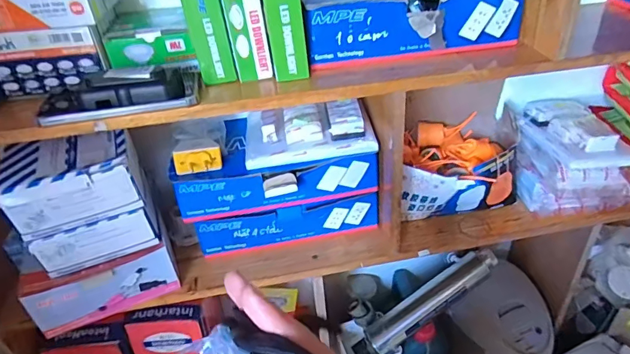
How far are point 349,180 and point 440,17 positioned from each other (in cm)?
26.5

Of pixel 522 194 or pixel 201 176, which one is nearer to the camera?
pixel 201 176

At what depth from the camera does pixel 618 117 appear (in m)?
0.794

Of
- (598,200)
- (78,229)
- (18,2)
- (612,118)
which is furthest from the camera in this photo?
(612,118)

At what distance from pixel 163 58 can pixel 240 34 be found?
0.113 metres

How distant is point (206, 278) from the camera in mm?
692

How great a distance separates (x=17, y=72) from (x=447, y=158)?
620mm

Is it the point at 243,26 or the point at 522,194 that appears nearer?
the point at 243,26

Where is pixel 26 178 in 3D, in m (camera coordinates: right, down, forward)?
(-0.331, 0.001, 0.533)

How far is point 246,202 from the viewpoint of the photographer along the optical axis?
0.657 metres

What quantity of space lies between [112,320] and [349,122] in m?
0.507

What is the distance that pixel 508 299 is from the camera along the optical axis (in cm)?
88.6

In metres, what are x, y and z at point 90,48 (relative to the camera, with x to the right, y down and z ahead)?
(-0.261, -0.151, 0.530)

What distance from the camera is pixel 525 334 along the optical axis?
0.854 m

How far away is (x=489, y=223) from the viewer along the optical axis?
28.93 inches

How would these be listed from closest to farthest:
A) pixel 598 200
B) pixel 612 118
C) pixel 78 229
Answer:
1. pixel 78 229
2. pixel 598 200
3. pixel 612 118

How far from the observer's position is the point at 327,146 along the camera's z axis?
2.050 feet

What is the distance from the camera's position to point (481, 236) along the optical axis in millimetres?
713

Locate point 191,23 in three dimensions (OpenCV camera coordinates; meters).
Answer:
(-0.138, -0.174, 0.505)

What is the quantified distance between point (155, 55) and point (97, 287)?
31.6 centimetres

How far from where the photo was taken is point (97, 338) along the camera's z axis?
0.757 metres

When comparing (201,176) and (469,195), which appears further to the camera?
(469,195)

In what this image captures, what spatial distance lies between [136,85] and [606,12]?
29.08 inches
